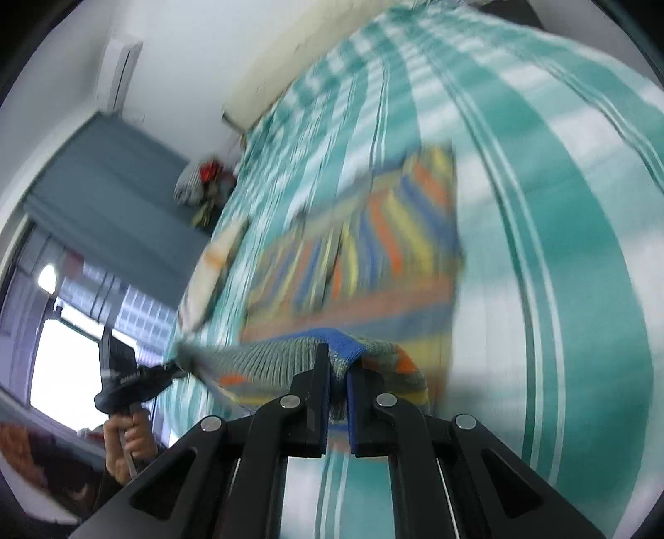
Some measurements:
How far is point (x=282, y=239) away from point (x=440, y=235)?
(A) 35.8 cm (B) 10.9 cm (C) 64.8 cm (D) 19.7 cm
(A)
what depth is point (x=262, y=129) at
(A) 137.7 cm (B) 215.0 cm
(A)
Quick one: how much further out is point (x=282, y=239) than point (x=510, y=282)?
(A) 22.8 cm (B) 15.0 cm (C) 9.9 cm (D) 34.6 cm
(D)
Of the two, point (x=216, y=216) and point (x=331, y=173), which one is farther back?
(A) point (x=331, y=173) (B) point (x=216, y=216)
(B)
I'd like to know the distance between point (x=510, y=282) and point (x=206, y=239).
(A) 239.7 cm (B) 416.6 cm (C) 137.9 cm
(A)
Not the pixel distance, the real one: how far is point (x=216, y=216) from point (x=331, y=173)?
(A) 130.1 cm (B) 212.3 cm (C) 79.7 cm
(B)
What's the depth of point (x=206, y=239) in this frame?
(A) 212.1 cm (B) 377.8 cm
(A)
